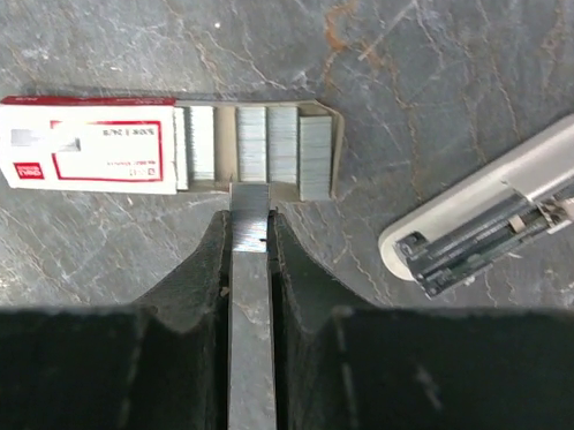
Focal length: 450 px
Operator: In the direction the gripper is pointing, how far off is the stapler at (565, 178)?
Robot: 2.1 cm.
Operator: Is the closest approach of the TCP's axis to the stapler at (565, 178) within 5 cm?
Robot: No.
